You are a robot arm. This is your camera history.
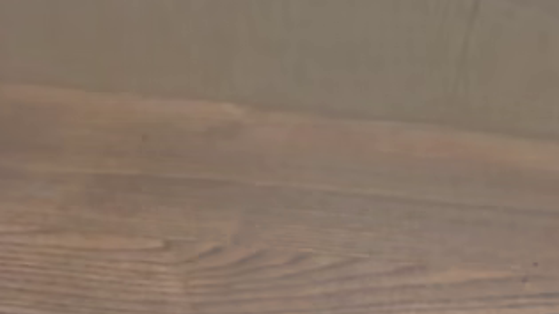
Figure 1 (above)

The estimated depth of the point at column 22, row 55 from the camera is 0.623 m.
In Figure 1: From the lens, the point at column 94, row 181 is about 0.464 m away.
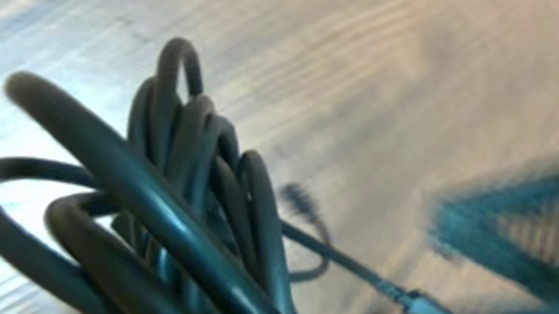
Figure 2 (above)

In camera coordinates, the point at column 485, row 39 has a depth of 0.475 m.
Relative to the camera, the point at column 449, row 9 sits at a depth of 0.468 m.
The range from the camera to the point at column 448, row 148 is 0.433 m.
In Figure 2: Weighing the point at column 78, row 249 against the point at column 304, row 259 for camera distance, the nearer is the point at column 78, row 249.
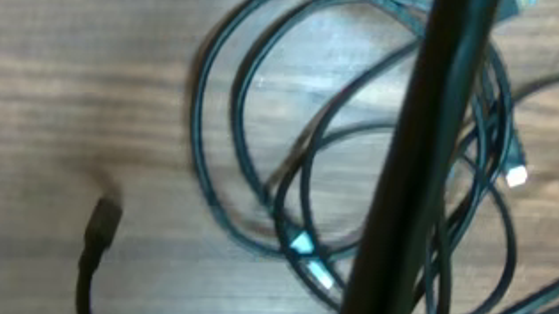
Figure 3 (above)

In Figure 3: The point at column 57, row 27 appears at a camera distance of 0.231 m.
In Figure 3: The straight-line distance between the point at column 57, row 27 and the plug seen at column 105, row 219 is 0.079 m.
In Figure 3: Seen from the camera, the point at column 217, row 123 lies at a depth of 0.243 m.
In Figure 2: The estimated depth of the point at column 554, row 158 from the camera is 0.471 m.
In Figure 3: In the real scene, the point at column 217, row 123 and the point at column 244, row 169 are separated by 0.022 m, point to point.
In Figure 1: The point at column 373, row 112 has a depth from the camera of 0.623 m.
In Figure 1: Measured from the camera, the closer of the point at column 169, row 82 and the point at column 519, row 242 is the point at column 519, row 242.
